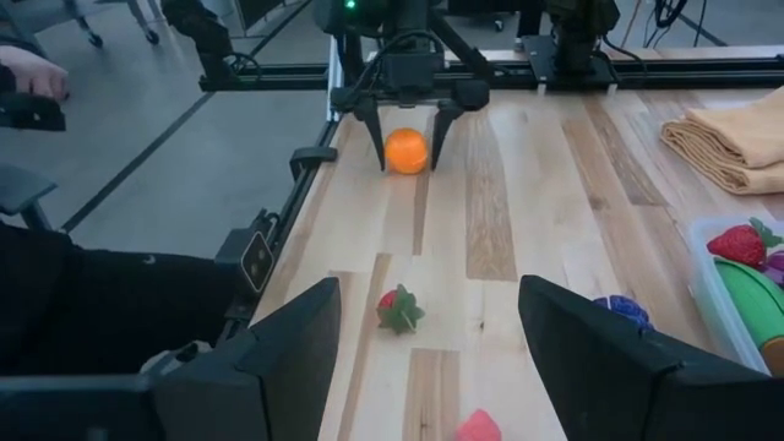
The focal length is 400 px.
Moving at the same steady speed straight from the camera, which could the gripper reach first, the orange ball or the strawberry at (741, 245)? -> the strawberry
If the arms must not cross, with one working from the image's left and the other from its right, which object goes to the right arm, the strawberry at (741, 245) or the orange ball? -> the strawberry
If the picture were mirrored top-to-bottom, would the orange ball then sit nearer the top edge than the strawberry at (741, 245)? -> no
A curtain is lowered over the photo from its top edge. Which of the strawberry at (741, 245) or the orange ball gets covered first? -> the orange ball
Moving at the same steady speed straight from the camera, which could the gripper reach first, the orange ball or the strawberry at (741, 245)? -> the strawberry
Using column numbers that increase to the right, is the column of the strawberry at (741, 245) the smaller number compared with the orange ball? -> no
